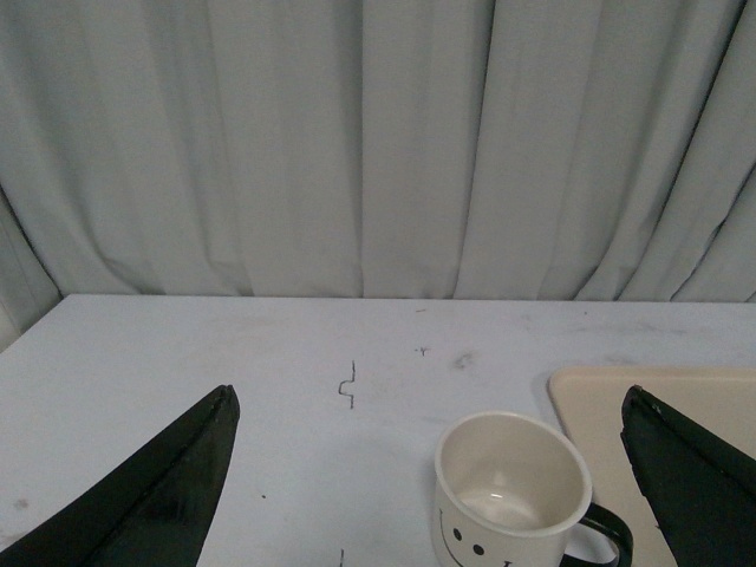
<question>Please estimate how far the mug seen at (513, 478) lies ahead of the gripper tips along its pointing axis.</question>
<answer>16.7 cm</answer>
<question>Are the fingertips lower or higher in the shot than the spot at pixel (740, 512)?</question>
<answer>Higher</answer>
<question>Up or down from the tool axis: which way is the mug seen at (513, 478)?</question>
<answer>Down</answer>
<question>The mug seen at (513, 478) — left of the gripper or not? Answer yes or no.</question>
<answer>No</answer>
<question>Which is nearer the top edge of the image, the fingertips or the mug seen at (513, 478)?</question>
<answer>The fingertips</answer>
